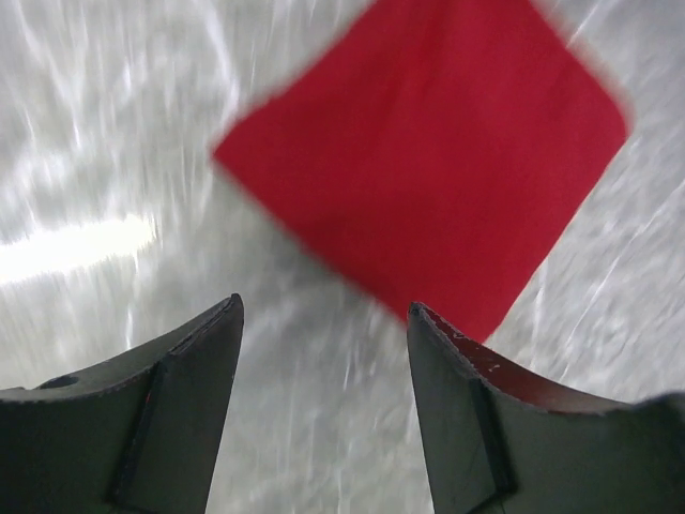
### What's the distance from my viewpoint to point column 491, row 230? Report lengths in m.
Point column 491, row 230 lies at roughly 0.301 m from the camera.

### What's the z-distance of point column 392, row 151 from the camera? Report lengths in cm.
From where the picture was taken, point column 392, row 151 is about 27.3 cm away.

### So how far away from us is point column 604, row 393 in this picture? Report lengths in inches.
In this image, the depth of point column 604, row 393 is roughly 14.1 in.

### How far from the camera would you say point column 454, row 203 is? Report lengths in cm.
Point column 454, row 203 has a depth from the camera of 29.0 cm.

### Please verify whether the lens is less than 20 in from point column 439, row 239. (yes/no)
yes

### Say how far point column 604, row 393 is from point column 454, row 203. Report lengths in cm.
Between point column 604, row 393 and point column 454, row 203, the distance is 22.5 cm.

